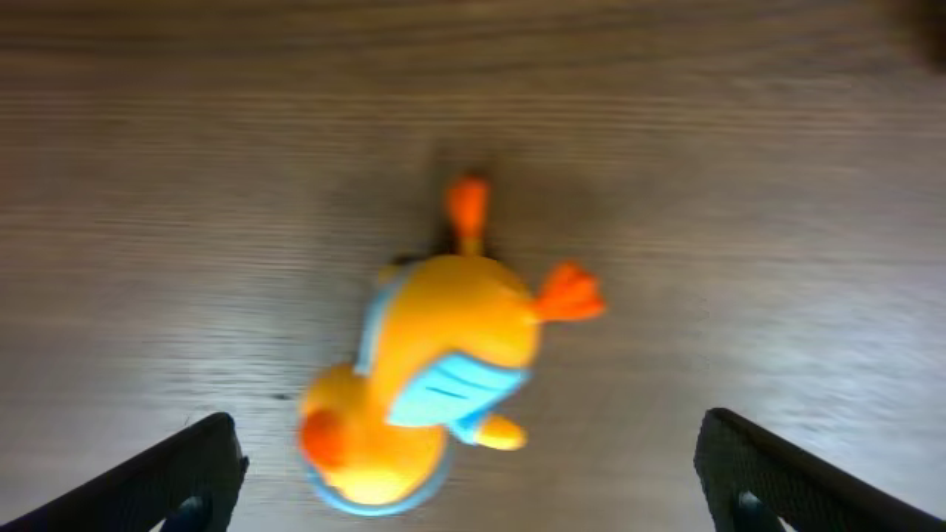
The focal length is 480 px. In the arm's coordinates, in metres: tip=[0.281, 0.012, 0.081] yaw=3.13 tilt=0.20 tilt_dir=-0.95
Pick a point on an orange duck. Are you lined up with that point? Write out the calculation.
Orange duck: pixel (422, 376)
Going straight down, the gripper lands at: (490, 333)
Offset right in the image ≈ -0.019 m
Offset up in the image ≈ -0.012 m
Image right, in the arm's axes = (cos(yaw), sin(yaw)) = (cos(3.13), sin(3.13)) = (-1.000, 0.012)
Image up, in the arm's axes = (-sin(yaw), cos(yaw)) = (-0.012, -1.000)
Move = offset right × image right + offset up × image up = -0.019 × (-1.000, 0.012) + (-0.012) × (-0.012, -1.000) = (0.019, 0.012) m
Target = tip + move = (0.281, 0.012) + (0.019, 0.012) = (0.300, 0.024) m
Distance to move = √(0.019² + 0.012²) = 0.022 m
Lined up (within 0.02 m)? 0.022 ≥ 0.02, so no
